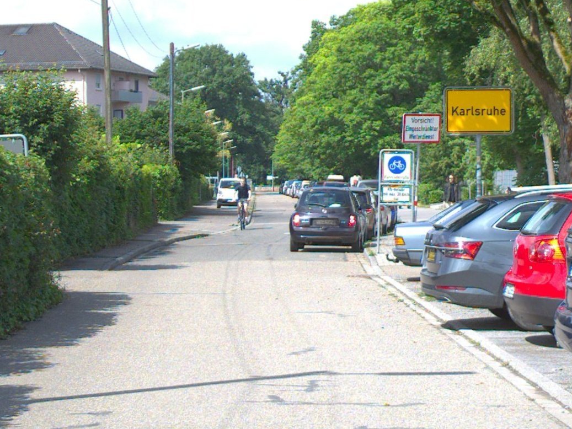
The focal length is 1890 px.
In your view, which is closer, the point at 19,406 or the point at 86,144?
the point at 19,406

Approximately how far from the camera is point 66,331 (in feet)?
65.5

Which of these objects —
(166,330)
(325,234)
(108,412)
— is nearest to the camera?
(108,412)

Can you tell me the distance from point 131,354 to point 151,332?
2624mm

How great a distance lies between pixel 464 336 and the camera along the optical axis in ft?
65.1

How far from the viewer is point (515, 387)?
14.7 metres

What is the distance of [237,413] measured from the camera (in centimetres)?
1286

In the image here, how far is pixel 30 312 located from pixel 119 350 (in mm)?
3188

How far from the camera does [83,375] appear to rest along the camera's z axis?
15.5m

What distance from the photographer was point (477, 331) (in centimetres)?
2031

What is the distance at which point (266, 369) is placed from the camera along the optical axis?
15.9 meters

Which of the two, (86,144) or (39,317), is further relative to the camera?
(86,144)

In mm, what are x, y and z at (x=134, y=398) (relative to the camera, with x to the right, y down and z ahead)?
(-1102, 1329, 13712)

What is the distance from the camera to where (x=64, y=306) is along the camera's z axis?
75.9ft

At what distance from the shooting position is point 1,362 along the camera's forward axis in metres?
16.4

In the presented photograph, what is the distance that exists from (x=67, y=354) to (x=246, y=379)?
253 cm

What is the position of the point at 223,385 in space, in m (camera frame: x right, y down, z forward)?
(-0.49, 1.32, 14.69)

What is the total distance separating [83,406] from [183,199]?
212ft

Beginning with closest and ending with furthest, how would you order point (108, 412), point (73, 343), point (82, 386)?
point (108, 412), point (82, 386), point (73, 343)

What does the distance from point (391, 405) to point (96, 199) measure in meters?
26.1

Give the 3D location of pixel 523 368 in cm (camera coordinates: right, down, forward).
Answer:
(202, 130, 1614)

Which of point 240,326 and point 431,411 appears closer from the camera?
point 431,411

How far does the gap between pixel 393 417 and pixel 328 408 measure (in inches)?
25.3
